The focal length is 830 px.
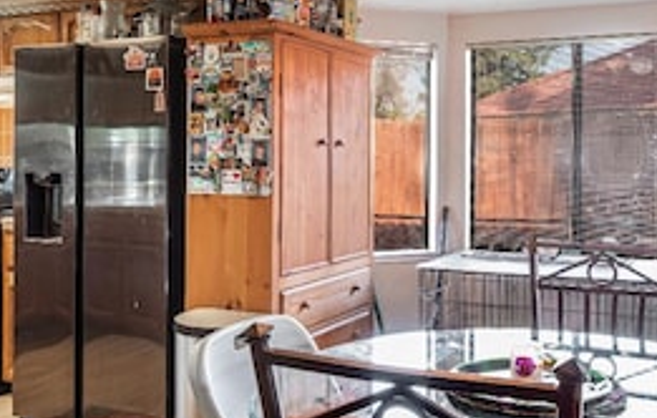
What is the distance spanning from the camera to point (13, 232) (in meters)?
4.12

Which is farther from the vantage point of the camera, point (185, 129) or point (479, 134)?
point (479, 134)

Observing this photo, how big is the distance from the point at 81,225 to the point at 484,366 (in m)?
2.21

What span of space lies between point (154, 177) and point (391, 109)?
5.57 ft

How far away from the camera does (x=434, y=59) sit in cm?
479

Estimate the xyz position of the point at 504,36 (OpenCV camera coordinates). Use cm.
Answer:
(99, -97, 465)

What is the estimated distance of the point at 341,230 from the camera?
3.98 meters

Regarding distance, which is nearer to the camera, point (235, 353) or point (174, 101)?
point (235, 353)

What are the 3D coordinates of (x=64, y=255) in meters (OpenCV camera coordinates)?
(-1.20, 0.21, 3.85)

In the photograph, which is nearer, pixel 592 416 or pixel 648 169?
pixel 592 416

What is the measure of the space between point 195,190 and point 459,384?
2.63m

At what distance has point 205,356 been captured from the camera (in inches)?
78.9

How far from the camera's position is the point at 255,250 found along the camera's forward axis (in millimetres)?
3456

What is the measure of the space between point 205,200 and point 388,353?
1387 mm

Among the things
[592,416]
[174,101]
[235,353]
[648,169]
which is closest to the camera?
[592,416]

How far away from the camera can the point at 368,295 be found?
4245 mm

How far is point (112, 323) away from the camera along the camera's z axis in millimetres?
3758

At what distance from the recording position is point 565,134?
4.57 m

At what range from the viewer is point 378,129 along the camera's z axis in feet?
15.8

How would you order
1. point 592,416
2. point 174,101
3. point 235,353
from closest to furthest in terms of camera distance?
point 592,416 → point 235,353 → point 174,101

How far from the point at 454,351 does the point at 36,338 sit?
89.7 inches

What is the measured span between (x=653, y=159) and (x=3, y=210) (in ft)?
11.9

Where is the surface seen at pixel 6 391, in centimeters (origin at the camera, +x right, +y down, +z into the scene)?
(-174, 99, 459)
